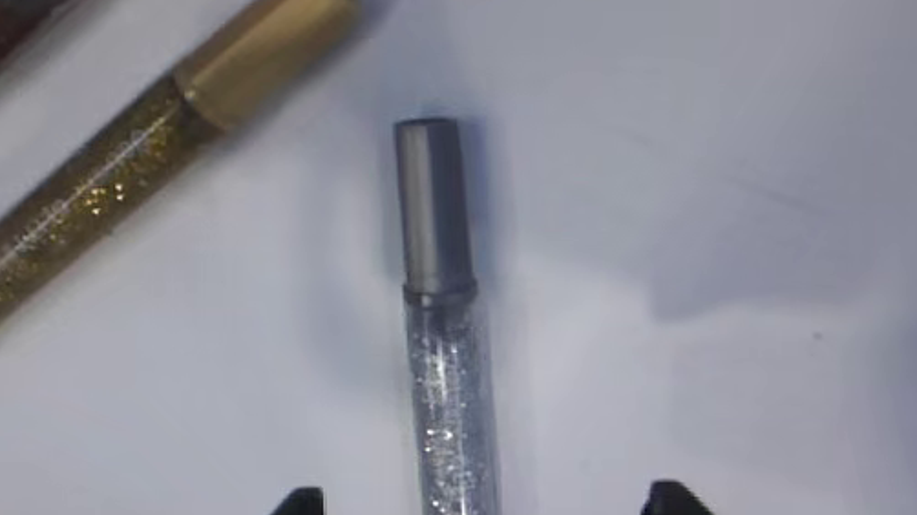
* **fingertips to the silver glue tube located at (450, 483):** 2.0 in
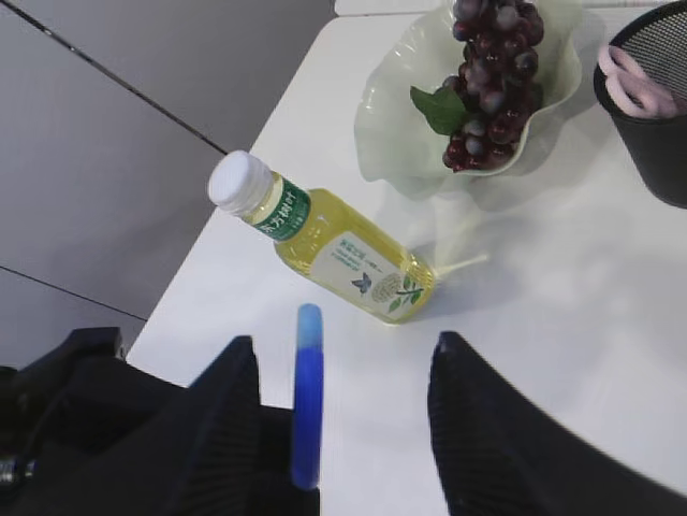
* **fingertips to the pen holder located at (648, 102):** 10.8 in
